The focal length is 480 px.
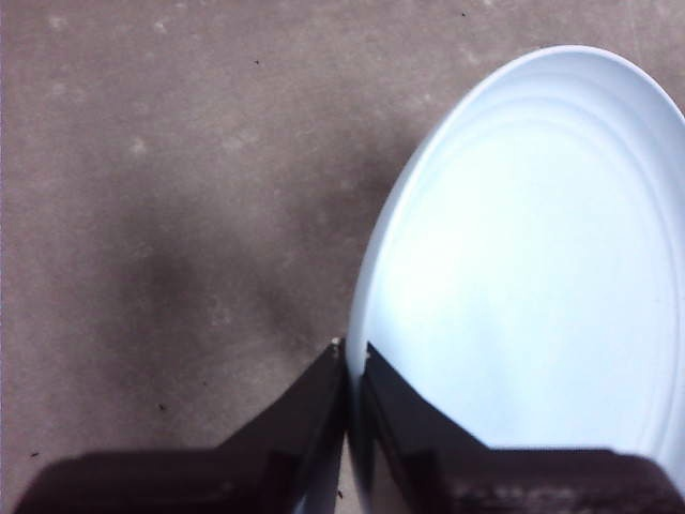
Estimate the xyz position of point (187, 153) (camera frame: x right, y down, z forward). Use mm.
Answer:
(-129, -83, 387)

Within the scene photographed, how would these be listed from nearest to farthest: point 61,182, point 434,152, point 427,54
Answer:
point 434,152 → point 61,182 → point 427,54

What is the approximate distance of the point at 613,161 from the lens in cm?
19.8

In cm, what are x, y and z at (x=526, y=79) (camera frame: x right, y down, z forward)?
(5.8, -5.9, 16.1)

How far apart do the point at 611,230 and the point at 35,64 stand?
437 mm

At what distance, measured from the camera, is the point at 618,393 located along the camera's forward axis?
20.7 centimetres

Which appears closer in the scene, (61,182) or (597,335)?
(597,335)

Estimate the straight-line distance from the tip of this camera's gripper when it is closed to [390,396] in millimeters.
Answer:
37

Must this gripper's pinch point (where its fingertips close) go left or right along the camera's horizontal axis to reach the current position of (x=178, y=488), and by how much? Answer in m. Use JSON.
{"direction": "left", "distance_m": 0.018}

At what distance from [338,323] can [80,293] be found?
0.17 m

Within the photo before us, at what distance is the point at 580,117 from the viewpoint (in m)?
0.18

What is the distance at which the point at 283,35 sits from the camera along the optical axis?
1.499 ft

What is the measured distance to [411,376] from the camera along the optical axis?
0.15 meters

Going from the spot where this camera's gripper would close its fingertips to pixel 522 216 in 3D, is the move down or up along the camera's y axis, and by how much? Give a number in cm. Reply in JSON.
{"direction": "up", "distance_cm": 4.2}

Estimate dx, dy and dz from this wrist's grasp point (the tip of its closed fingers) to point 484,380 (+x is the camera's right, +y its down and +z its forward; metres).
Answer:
(0.047, 0.016, 0.039)

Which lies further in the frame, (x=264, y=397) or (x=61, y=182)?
(x=61, y=182)

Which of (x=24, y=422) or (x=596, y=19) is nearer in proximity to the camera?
(x=24, y=422)

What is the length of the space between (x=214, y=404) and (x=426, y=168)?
234 mm

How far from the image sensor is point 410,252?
153 mm

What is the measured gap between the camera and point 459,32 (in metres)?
0.50

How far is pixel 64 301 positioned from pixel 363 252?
0.684 feet

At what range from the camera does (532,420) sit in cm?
18.3

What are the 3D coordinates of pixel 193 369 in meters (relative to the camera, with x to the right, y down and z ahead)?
(-0.104, 0.074, 0.321)

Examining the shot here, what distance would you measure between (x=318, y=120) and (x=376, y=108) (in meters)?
0.06

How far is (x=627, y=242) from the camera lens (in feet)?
0.68

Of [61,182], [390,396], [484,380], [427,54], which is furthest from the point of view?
[427,54]

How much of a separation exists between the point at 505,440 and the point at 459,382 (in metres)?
0.03
